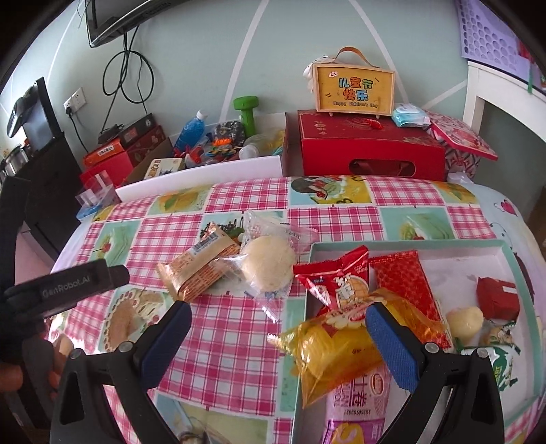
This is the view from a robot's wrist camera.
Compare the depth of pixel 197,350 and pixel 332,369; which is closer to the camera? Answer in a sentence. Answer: Pixel 332,369 is nearer the lens.
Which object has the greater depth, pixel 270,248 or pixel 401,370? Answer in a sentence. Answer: Pixel 270,248 is deeper.
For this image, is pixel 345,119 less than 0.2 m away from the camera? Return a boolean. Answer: false
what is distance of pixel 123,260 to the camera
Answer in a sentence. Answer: The camera is 0.272 m from pixel 123,260.
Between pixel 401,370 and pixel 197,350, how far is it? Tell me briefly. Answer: roughly 0.185 m
